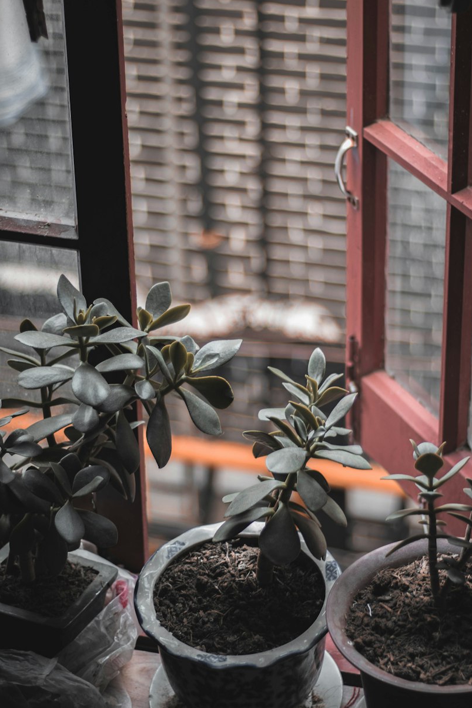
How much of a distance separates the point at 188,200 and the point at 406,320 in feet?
7.49

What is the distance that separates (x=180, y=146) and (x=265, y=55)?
1.68 ft

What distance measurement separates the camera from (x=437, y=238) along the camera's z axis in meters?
1.73

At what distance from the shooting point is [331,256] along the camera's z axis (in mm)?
3939

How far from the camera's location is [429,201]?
172cm

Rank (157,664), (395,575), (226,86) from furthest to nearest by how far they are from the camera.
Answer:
(226,86), (157,664), (395,575)

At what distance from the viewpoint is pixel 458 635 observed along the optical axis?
125cm

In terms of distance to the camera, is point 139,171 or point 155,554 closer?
point 155,554

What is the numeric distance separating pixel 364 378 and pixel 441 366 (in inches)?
14.2

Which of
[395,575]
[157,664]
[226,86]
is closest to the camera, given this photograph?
[395,575]

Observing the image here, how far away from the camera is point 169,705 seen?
152 cm

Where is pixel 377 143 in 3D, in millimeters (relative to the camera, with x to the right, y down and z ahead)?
(261, -388, 1791)

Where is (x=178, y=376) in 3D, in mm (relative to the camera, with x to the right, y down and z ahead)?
(-77, 29, 1293)

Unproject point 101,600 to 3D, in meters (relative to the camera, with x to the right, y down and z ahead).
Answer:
(-0.20, 0.38, 1.49)

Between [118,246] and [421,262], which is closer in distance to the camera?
[118,246]

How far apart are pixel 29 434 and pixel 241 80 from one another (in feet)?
9.09

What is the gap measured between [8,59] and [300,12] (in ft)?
7.86

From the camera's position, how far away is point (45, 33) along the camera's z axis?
1.43m

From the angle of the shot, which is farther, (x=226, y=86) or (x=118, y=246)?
(x=226, y=86)

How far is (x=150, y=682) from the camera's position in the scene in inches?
62.1

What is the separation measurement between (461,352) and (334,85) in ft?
7.57

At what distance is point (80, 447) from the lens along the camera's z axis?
140cm

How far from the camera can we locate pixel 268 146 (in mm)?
3877
